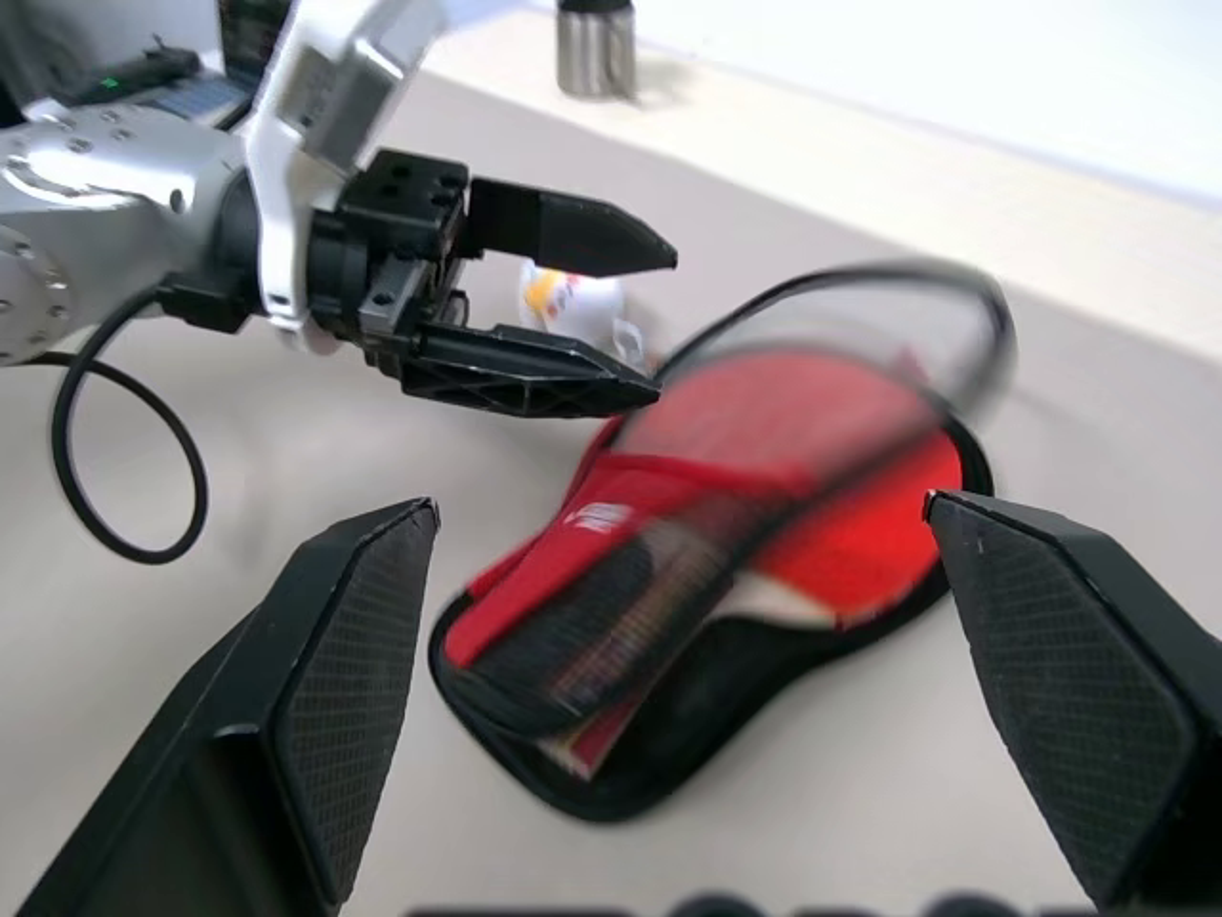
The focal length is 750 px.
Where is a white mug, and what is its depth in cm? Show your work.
Position in the image: (564, 295)
Edge pixels: (519, 282), (640, 329)
Size in the image = sqrt((640 - 519)^2 + (329 - 282)^2) = 130 px
Actual size ≈ 7.1 cm
Distance from the camera = focal length * actual size / size in the image = 750 * 7.1 / 130 = 41.0 cm
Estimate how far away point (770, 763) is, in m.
0.263
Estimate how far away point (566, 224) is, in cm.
26.5
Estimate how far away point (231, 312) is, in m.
0.234
